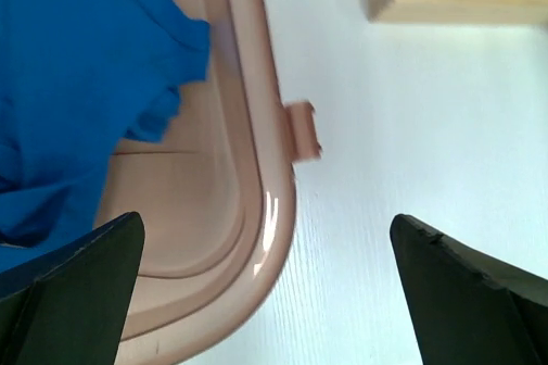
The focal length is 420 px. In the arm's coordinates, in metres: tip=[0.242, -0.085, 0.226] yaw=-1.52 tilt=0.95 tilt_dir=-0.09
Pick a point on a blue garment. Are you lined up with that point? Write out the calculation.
Blue garment: pixel (59, 65)
Where the gripper would land if lowered straight down: (223, 206)
Gap right in the picture ≈ -0.117 m
Gap up in the picture ≈ 0.095 m
Picture right, in the arm's axes = (cos(yaw), sin(yaw)) = (cos(-1.52), sin(-1.52)) = (0.051, -0.999)
Picture up, in the arm's axes = (-sin(yaw), cos(yaw)) = (0.999, 0.051)
Move = gap right × picture right + gap up × picture up = -0.117 × (0.051, -0.999) + 0.095 × (0.999, 0.051) = (0.089, 0.122) m
Goal = tip + move = (0.242, -0.085) + (0.089, 0.122) = (0.331, 0.037) m
Distance to move = √(0.089² + 0.122²) = 0.151 m
Lined up (within 0.02 m)? 0.151 ≥ 0.02, so no
